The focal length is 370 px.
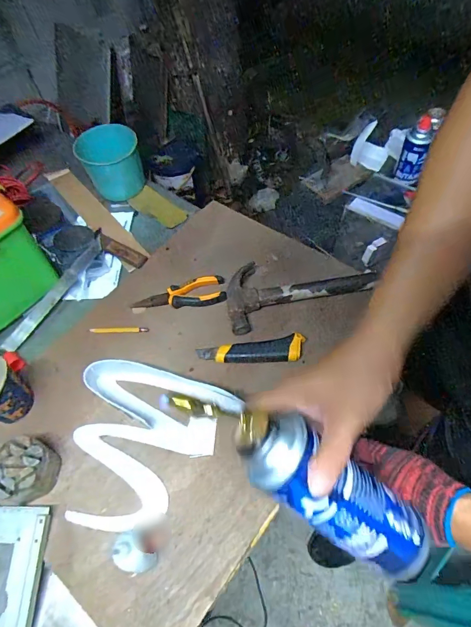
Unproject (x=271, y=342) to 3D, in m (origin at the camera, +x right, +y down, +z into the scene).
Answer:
(0.054, 0.044, 0.558)

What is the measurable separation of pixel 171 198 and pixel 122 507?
1.961 feet

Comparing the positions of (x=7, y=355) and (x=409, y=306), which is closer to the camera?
(x=409, y=306)

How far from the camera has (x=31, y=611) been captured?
42.2 cm

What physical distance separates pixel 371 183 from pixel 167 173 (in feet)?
2.725

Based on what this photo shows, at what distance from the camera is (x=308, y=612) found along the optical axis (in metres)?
0.998

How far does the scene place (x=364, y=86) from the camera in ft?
2.814

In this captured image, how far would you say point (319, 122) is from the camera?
97.4cm

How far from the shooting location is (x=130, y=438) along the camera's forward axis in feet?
1.676

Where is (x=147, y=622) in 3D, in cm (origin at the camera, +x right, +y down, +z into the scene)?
(-9.7, 33.9, 40.5)

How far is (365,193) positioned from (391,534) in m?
0.903

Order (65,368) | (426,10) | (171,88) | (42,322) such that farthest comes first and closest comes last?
(171,88)
(426,10)
(42,322)
(65,368)

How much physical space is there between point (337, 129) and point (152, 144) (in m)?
0.831

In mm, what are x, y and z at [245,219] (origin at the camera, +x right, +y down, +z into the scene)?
(20, -183, 716)

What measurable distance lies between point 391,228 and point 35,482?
2.194 ft

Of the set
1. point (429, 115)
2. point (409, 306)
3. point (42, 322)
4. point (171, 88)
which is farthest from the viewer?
point (171, 88)

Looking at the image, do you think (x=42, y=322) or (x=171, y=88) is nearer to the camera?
(x=42, y=322)

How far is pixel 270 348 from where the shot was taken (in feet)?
1.821

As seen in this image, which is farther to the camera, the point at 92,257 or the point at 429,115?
the point at 429,115

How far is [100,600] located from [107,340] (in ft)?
1.101

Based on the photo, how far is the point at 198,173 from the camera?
1546 millimetres

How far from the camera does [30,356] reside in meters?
0.607

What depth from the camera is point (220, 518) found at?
453 mm
